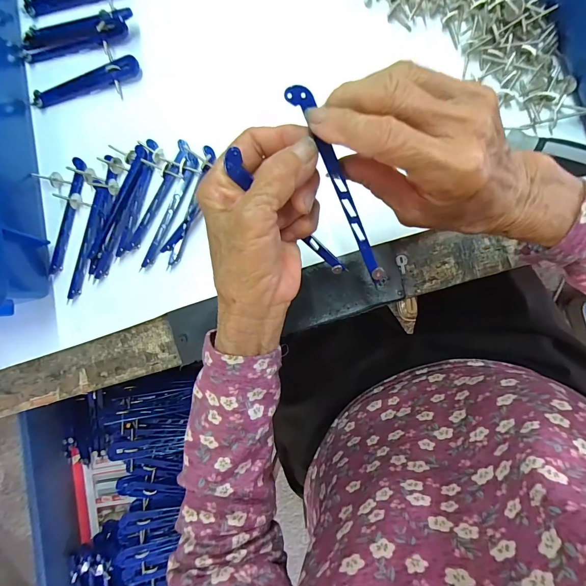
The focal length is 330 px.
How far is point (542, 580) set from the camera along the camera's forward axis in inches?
5.93

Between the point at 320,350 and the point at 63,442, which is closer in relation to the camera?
the point at 320,350

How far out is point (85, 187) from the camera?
1.108 feet

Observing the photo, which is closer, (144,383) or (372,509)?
(372,509)

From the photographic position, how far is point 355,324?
0.416 m

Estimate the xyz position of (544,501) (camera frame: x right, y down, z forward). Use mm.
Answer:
(124, 103, 164)

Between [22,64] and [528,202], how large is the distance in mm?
494

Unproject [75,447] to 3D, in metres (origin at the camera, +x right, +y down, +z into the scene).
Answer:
(-0.327, 0.232, 0.498)

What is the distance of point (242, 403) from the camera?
0.204 m

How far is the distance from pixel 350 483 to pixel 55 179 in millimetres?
393

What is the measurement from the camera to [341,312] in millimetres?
295

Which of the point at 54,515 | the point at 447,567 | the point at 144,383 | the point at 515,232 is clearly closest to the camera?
the point at 447,567

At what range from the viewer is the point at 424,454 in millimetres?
245

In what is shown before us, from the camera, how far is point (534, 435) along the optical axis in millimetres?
201

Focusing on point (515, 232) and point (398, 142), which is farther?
point (515, 232)

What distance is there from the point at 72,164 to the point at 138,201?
0.082 meters

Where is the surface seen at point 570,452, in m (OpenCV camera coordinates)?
(0.161, 0.093, 0.192)

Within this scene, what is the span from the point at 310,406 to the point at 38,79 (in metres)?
0.461

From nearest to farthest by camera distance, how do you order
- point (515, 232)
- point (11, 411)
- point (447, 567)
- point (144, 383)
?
1. point (447, 567)
2. point (515, 232)
3. point (11, 411)
4. point (144, 383)

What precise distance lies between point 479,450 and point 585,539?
0.088 meters

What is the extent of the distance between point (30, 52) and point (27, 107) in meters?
0.060

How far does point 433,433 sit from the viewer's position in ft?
0.848

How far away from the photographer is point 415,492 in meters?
0.214
